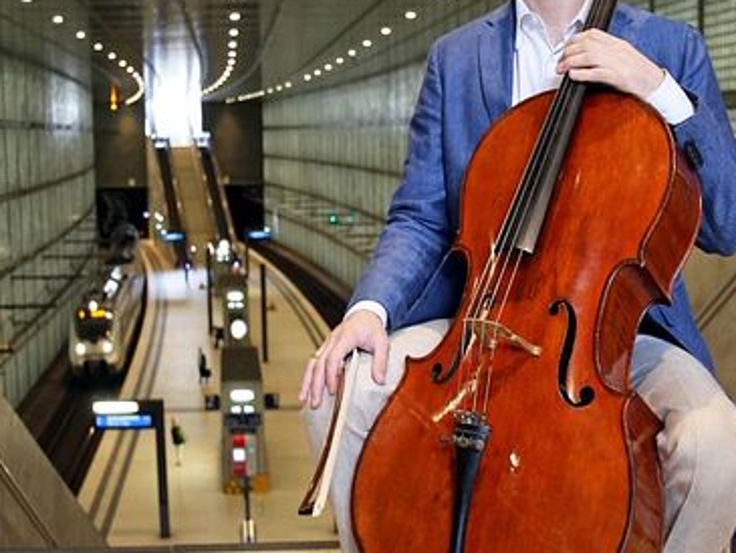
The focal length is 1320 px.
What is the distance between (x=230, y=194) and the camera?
204ft

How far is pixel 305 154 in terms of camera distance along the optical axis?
38362 millimetres

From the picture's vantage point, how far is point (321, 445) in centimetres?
229

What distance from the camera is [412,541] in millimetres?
1974

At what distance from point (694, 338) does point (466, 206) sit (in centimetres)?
54

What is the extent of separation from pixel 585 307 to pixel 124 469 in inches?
693

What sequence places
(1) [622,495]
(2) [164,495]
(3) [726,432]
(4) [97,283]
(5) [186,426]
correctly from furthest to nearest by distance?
(4) [97,283], (5) [186,426], (2) [164,495], (3) [726,432], (1) [622,495]

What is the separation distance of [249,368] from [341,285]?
12474 millimetres

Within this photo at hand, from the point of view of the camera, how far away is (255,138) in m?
63.5

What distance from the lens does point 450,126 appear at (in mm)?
2619

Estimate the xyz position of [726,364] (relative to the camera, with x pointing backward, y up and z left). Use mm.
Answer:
(-4865, -327, -1337)

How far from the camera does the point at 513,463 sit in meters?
1.92

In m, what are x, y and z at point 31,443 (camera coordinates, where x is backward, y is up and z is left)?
(-7.59, -0.95, 1.93)

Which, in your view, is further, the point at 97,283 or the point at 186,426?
the point at 97,283

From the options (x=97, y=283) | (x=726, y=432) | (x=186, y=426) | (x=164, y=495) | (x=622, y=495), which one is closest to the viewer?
(x=622, y=495)

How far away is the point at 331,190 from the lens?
102 ft

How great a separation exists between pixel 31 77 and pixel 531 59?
68.6 ft

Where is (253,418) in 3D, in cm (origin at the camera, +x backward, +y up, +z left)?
(-1690, -182, 147)

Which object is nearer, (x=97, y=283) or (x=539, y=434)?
(x=539, y=434)

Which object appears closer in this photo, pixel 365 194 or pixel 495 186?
pixel 495 186

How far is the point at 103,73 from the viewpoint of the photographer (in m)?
35.4

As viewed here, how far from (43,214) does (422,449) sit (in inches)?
827

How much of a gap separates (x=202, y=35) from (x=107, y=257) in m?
9.30
